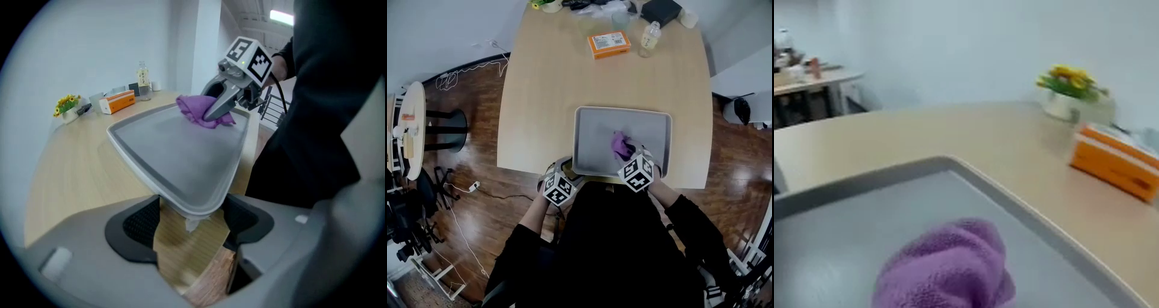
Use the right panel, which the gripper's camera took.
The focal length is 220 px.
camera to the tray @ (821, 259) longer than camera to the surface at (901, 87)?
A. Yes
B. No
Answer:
B. No
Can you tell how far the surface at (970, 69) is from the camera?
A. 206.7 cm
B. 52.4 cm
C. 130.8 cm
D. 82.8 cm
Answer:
C. 130.8 cm
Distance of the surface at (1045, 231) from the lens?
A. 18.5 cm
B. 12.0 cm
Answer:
A. 18.5 cm
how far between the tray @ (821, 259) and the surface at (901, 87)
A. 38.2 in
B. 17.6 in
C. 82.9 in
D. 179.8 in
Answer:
C. 82.9 in
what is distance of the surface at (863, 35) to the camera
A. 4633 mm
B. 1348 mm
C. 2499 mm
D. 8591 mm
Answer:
C. 2499 mm
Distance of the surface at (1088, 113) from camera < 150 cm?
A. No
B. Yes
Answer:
B. Yes
